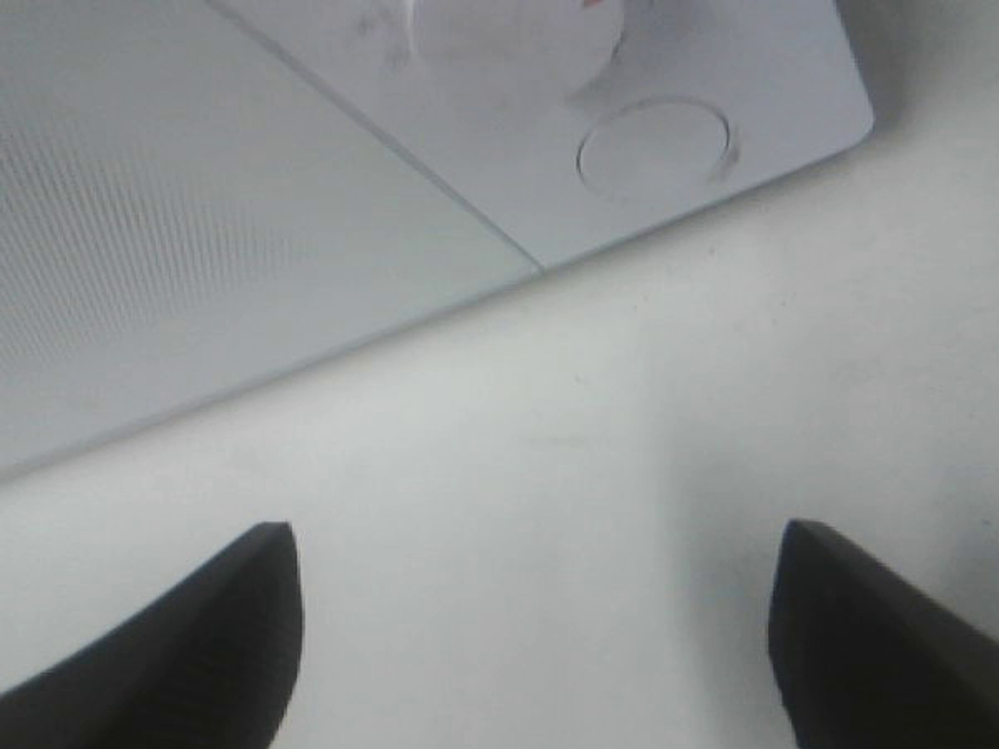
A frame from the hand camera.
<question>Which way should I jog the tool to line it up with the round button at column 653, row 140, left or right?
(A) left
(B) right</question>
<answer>(B)</answer>
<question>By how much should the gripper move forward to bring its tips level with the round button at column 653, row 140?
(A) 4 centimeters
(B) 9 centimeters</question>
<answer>(B)</answer>
